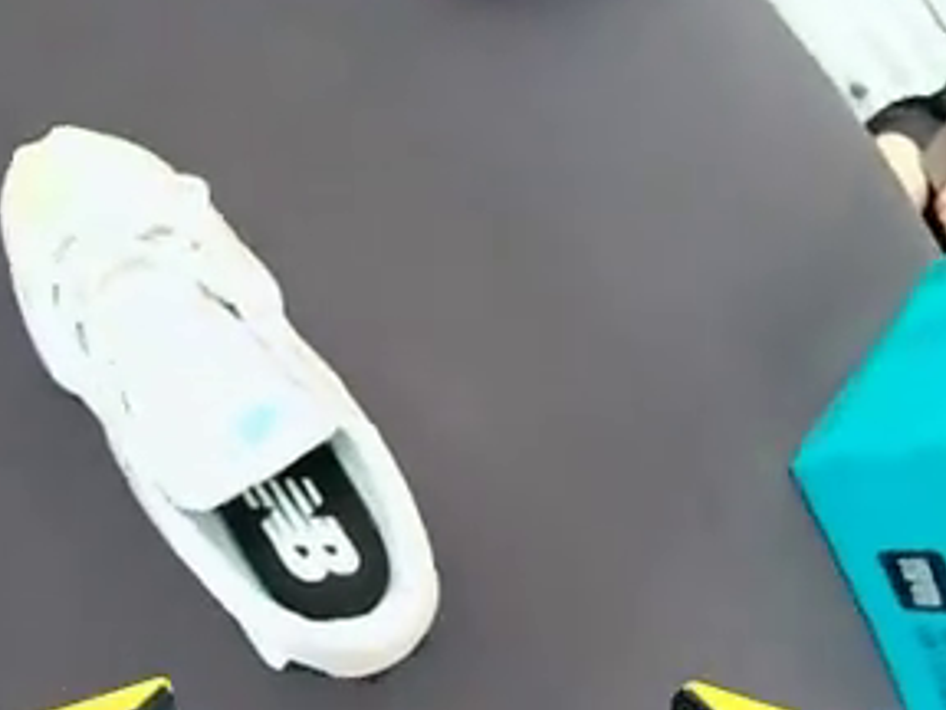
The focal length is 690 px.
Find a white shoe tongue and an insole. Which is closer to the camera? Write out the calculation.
White shoe tongue: at (225, 415), depth ≈ 23.7 cm
Insole: at (303, 530), depth ≈ 29.6 cm
Depths: 23.7 < 29.6
Answer: white shoe tongue
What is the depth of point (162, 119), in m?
0.335
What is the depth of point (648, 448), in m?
0.391
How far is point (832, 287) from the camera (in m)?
0.454
